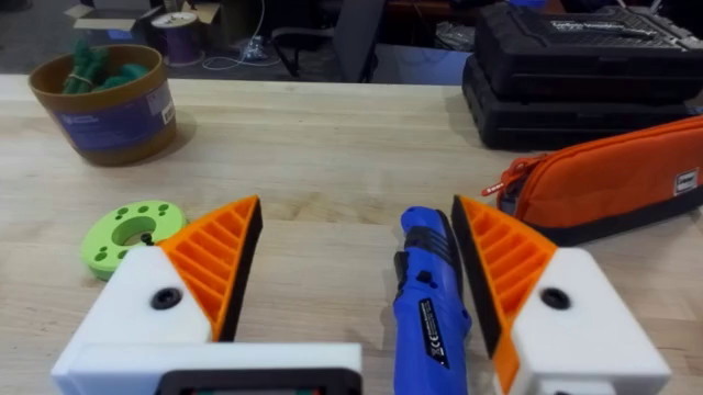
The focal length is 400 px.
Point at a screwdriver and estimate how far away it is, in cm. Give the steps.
Pixel: (432, 296)
Edges: (393, 300), (462, 300)
Size in pixels = 462 - 393 = 69 px
Actual size ≈ 5.0 cm
Depth = focal length × actual size / size in pixels = 400 × 5.0 / 69 = 29.0 cm
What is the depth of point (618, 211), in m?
0.36
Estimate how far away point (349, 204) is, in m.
0.42
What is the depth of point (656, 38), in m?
0.45
